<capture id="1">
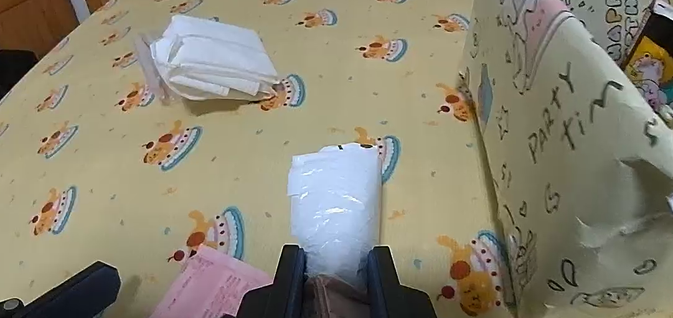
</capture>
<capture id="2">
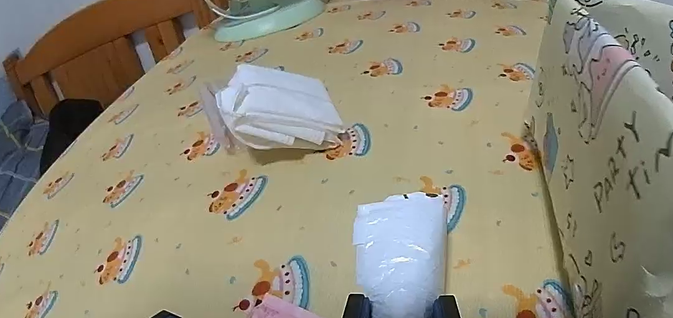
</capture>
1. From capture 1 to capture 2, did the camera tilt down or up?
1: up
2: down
1
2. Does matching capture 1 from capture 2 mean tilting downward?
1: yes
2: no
1
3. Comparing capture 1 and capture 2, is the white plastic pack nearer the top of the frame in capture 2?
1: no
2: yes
1
